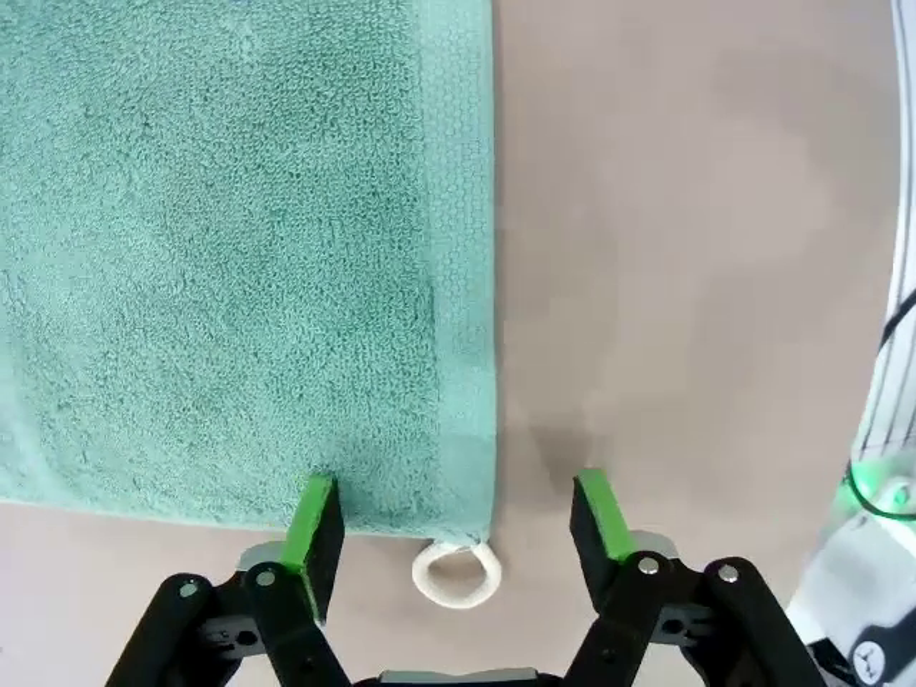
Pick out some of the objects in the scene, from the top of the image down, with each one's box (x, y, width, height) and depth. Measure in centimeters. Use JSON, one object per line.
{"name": "teal towel", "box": [0, 0, 495, 541], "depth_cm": 12.7}
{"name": "white ring", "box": [412, 541, 90, 69], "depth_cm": 16.4}

